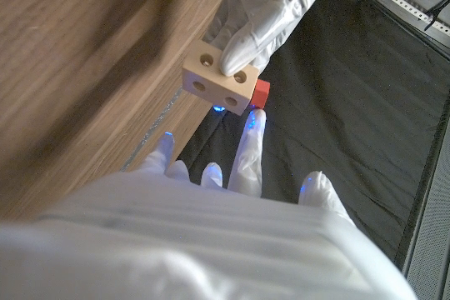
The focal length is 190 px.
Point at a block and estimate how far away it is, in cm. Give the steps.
Location: (237, 92)
Edges: (184, 60), (252, 95)
Span in the image = √((252 − 184)² + (95 − 60)²) = 76 px
Actual span ≈ 5.7 cm
Distance from the camera = focal length × actual span ÷ span in the image = 190 × 5.7 ÷ 76 = 14.2 cm
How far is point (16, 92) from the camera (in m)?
0.139
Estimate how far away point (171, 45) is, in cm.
27.6
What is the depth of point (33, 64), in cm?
14.0
